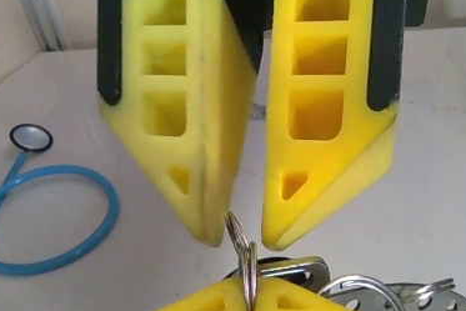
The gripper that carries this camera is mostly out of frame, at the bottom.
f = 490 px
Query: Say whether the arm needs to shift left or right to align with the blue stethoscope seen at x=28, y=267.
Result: left
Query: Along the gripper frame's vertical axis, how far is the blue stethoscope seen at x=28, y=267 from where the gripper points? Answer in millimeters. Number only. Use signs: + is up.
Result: -199
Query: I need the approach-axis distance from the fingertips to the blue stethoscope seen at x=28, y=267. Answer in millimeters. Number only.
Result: 229
